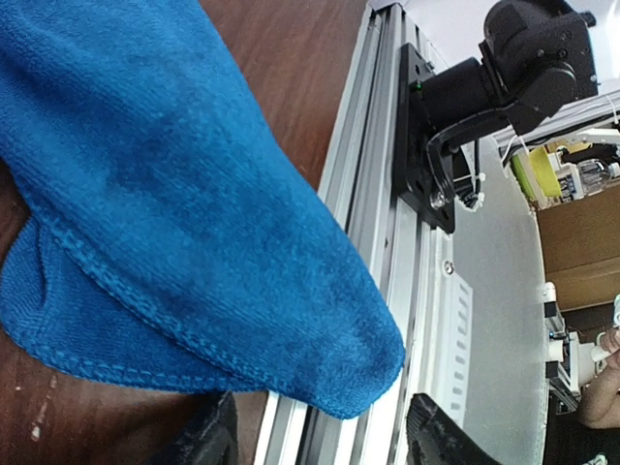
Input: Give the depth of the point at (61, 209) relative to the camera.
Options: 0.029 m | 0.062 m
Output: 0.062 m
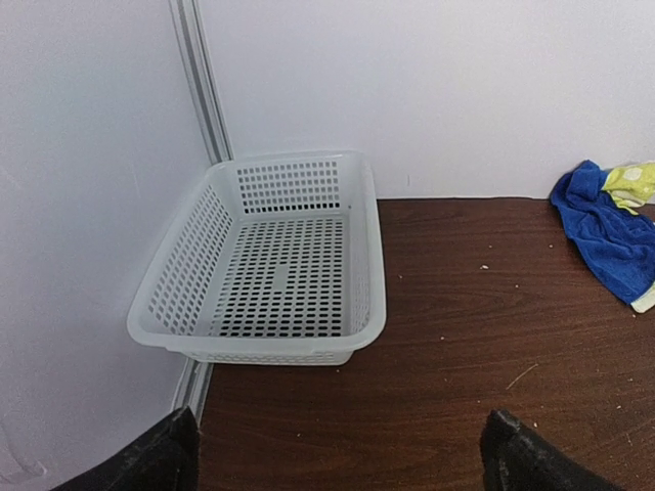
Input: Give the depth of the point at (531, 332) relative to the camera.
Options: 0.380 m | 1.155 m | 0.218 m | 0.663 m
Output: 0.380 m
